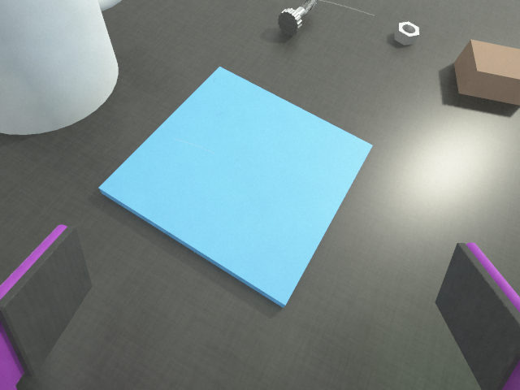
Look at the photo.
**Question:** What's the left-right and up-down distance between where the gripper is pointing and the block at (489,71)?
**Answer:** 0.120 meters right / 0.032 meters up

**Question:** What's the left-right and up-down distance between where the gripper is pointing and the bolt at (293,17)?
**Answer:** 0.013 meters right / 0.057 meters up

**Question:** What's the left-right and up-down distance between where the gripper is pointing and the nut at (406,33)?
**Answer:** 0.084 meters right / 0.048 meters up

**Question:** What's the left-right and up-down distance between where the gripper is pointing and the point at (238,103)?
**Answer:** 0.015 meters left / 0.020 meters up

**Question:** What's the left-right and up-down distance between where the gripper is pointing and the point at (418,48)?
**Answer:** 0.094 meters right / 0.039 meters up

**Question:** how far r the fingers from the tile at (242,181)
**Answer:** about 0.063 meters

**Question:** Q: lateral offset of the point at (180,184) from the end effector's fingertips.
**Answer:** 0.037 meters left

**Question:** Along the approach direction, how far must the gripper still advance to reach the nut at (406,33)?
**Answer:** about 0.163 meters

